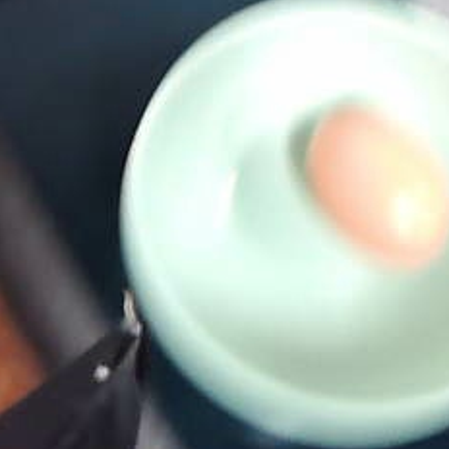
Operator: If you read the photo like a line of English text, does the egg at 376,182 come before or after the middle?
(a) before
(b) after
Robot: b
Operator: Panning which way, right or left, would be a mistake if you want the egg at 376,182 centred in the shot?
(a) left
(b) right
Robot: a
